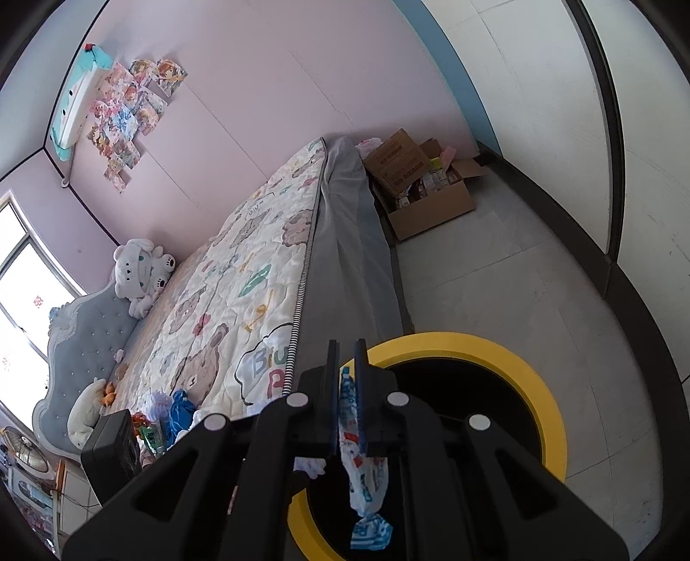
> Is the separation between pixel x=318, y=230 and the camera under 10 inches?
A: Yes
B: No
B
> Give me the range from the camera to pixel x=239, y=122.
A: 87.7 inches
B: 50.7 inches
B
> Estimate how far from the lens pixel x=143, y=201 is.
A: 23.2 inches
B: 108.0 inches
C: 38.8 inches
D: 64.7 inches
D
> Figure out whether pixel x=403, y=346 or pixel x=156, y=413 is nearer the camera.
A: pixel x=156, y=413
B: pixel x=403, y=346
B
